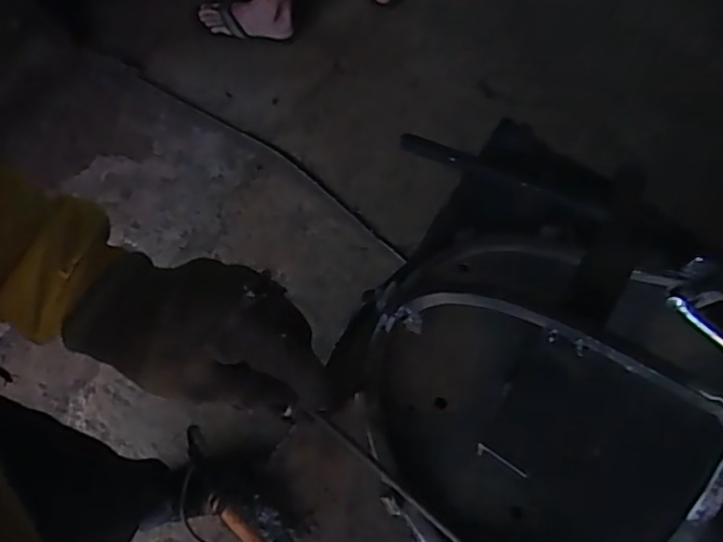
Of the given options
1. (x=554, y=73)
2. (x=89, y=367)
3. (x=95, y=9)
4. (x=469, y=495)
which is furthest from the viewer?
(x=554, y=73)

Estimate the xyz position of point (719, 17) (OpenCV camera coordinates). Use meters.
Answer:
(0.959, -0.679, 1.653)

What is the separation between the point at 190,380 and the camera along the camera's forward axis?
0.348 meters

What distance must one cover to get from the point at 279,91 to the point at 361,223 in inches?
17.04

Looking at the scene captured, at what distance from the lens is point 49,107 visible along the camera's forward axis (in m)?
1.407

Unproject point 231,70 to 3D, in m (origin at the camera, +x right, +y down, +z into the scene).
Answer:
(-0.329, -0.506, 1.560)

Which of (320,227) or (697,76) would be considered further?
(697,76)

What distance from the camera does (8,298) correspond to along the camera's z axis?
32.0 cm

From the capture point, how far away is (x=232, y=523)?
60.7 cm

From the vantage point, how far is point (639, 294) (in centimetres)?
43.7

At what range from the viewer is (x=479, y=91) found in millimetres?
1677

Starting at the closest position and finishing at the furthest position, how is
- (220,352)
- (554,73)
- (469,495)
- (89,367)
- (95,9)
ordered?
1. (220,352)
2. (469,495)
3. (89,367)
4. (95,9)
5. (554,73)

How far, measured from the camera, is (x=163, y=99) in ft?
4.893

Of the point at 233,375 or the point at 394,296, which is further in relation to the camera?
the point at 394,296

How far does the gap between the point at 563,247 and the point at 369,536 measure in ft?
0.757

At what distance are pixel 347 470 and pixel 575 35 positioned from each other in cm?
172.9

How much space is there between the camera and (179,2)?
1.591 metres

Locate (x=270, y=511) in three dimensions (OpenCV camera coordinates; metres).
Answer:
(-0.052, 0.137, 0.352)

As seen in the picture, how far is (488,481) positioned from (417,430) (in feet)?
0.180

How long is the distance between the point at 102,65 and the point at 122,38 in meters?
0.081

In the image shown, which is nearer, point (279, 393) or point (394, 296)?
point (279, 393)

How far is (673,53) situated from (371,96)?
86.8 cm

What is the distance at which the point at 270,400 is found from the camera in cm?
36.3
